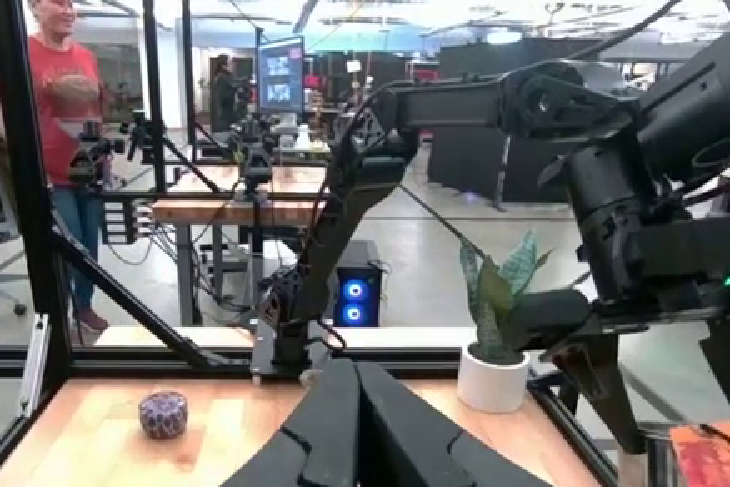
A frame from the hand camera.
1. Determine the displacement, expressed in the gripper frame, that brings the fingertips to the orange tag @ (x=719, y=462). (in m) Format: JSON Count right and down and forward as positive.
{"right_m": 0.210, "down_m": 0.130, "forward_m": 0.142}
